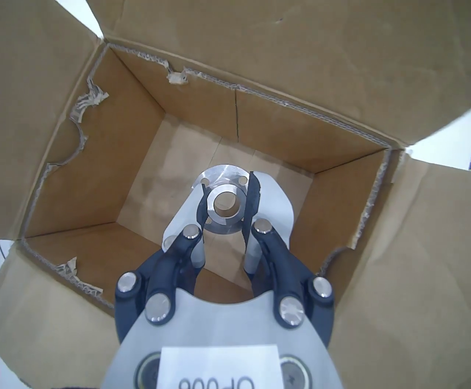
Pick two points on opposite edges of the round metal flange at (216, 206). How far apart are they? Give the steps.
True size ≈ 5.0 cm
Opposite edges: (213, 232), (222, 164)
Apparent size = √((222 - 213)² + (232 - 164)²) = 69 px
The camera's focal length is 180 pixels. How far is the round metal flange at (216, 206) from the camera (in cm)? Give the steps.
Distance from the camera = focal length × true size / apparent size = 180 × 5.0 / 69 = 13.0 cm
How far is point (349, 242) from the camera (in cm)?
14.4
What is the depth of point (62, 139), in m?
0.175
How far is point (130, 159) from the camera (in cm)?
28.0
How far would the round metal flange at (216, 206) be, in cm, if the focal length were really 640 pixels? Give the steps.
Distance from the camera = focal length × true size / apparent size = 640 × 5.0 / 69 = 46.4 cm
